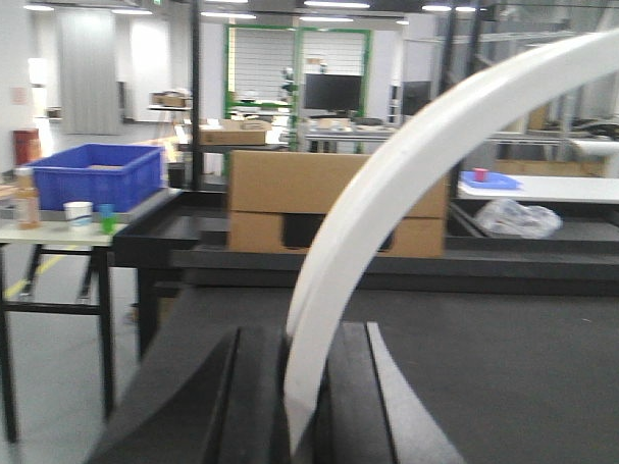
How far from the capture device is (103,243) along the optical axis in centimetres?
144.7

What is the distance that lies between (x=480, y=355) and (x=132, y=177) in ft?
4.051

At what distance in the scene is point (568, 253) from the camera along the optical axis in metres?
1.333

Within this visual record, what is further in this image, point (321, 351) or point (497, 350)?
point (497, 350)

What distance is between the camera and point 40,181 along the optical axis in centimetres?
157.3

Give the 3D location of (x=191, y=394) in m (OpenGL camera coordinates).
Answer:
(-0.020, -0.027, -0.084)

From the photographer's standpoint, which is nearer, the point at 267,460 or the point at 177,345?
the point at 267,460

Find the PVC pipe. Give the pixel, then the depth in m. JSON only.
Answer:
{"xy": [416, 165], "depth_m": 0.081}

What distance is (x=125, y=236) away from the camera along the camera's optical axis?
1.449 m

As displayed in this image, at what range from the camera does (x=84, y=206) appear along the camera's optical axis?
1.508m

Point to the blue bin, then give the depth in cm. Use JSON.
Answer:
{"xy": [98, 179], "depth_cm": 156.9}

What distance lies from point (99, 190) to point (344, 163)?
915mm

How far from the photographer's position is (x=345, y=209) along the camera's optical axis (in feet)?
0.287

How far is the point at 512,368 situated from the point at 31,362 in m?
1.921

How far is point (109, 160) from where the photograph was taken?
190.3 centimetres

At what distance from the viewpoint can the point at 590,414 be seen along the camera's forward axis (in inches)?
28.58

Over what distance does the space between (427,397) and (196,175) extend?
4.964 feet

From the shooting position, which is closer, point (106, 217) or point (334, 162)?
point (334, 162)

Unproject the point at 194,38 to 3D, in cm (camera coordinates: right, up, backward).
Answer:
(-43.1, 72.5, -185.5)
